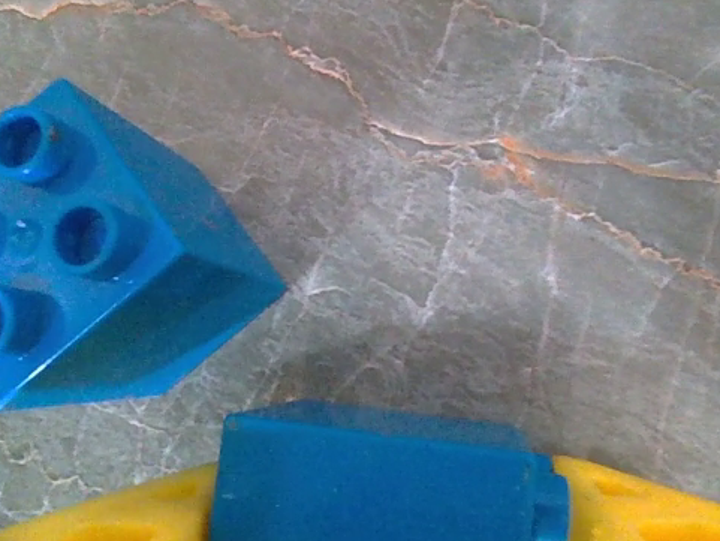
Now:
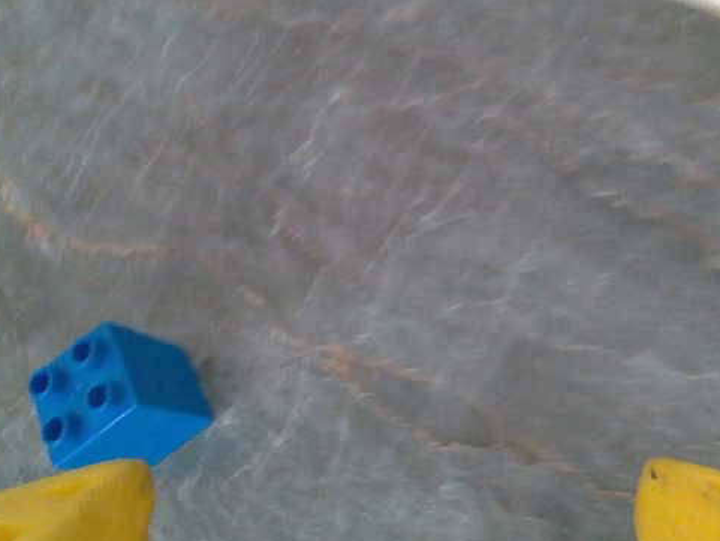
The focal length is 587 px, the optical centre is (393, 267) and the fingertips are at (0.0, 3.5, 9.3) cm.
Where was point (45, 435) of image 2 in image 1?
out of view
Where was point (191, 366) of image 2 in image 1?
[223, 197]
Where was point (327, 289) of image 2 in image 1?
[471, 40]
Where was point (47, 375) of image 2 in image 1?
out of view
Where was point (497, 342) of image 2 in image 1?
out of view
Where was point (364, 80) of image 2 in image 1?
out of view
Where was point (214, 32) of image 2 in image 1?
out of view
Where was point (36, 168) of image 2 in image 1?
out of view
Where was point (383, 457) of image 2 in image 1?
[639, 319]
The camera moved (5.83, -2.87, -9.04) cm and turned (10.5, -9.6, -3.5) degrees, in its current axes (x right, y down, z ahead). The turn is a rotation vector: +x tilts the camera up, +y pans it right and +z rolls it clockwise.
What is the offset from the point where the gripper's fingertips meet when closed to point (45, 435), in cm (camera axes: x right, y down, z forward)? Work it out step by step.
Same point in image 1: out of view, so can't triangulate
Depth ≈ 16.5 cm
Right of the camera = (x - centre x) * depth / focal length = (45 - 393) * 16.5 / 587 = -9.8 cm
Down from the camera = (y - centre y) * depth / focal length = (435 - 267) * 16.5 / 587 = 4.7 cm
From the fingertips = (right, down, depth) - fingertips = (-9.8, 4.7, 16.5) - (0.0, 3.5, 9.3) = (-9.8, 1.2, 7.2) cm
Between the fingers? no
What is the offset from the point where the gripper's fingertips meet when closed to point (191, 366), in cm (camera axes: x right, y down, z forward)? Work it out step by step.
Same point in image 1: (223, 197)
Lens distortion: small
Without the rotation = (223, 197) rotated by (-10.5, 9.6, 3.5) degrees = (328, 299)
Shift in x = 328 - 191 = 137 px
Pixels from centre = 328 - 393 = -65 px
Depth = (focal length * move right - pixels from centre * move ahead) / shift = (587 * 5.83 - (-65) * (-9.04)) / 137 = (3422.21 - 587.6) / 137 = 2834.61 / 137 = 20.7 cm
Right of the camera = (x - centre x) * depth / focal length = (191 - 393) * 20.7 / 587 = -7.1 cm
Down from the camera = (y - centre y) * depth / focal length = (366 - 267) * 20.7 / 587 = 3.5 cm
From the fingertips = (right, down, depth) - fingertips = (-7.1, 3.5, 20.7) - (0.0, 3.5, 9.3) = (-7.1, 0.0, 11.4) cm
Between the fingers? no
